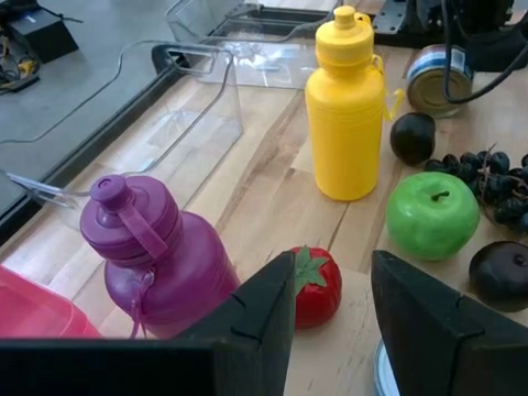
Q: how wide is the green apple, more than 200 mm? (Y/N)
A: N
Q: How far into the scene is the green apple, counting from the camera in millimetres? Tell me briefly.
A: Depth: 302 mm.
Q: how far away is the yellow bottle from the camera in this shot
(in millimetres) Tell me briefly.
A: 302 mm.
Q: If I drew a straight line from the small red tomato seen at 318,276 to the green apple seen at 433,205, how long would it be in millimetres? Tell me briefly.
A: Estimated: 116 mm.
